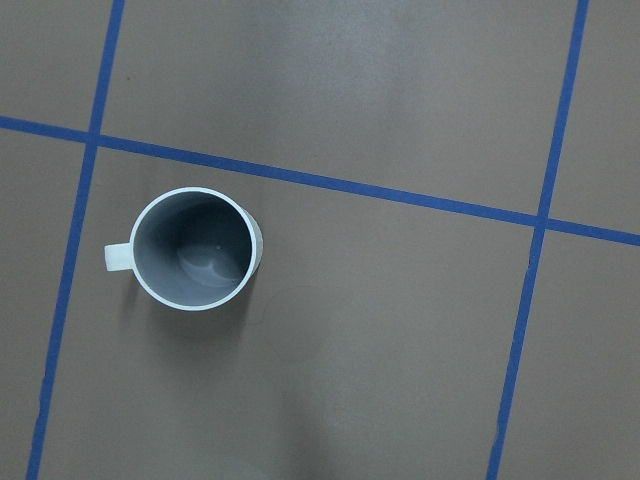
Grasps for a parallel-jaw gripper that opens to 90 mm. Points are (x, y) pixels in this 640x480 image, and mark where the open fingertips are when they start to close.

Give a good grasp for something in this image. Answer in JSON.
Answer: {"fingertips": [[163, 189], [177, 310]]}

